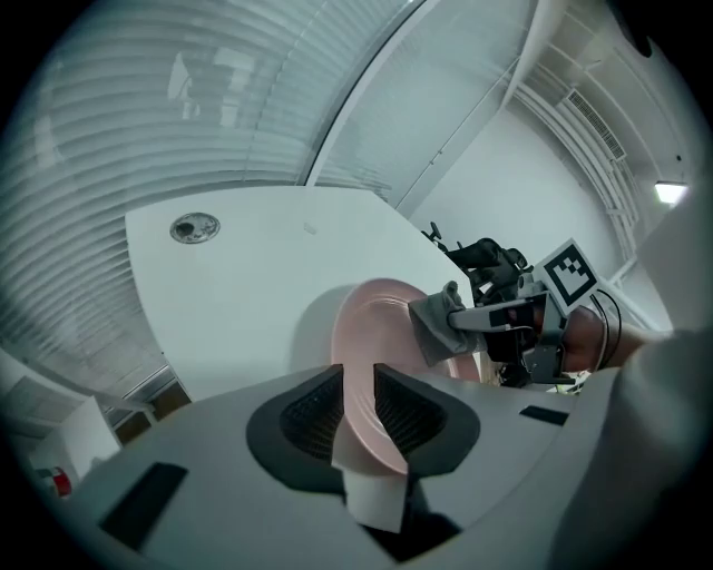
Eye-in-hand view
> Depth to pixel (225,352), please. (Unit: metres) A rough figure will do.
Approx. 0.12 metres
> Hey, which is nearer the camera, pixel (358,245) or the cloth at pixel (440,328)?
The cloth at pixel (440,328)
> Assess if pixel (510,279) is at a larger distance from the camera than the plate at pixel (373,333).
Yes
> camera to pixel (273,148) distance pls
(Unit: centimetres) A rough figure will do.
Approx. 26 centimetres
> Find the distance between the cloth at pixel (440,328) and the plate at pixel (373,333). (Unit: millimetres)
Approx. 95 millimetres
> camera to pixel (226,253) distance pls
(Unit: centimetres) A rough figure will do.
Approx. 17 centimetres
